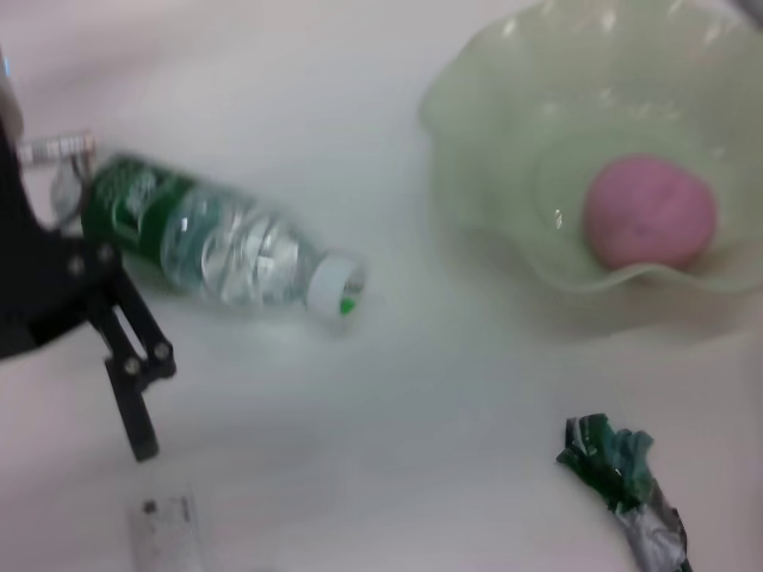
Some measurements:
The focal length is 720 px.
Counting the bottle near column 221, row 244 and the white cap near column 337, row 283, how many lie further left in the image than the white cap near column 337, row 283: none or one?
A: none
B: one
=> B: one
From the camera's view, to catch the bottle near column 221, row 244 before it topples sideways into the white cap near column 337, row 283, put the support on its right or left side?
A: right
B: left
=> A: right
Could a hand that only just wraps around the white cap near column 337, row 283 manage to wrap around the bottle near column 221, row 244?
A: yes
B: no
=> B: no
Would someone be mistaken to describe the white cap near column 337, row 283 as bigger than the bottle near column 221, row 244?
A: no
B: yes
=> B: yes
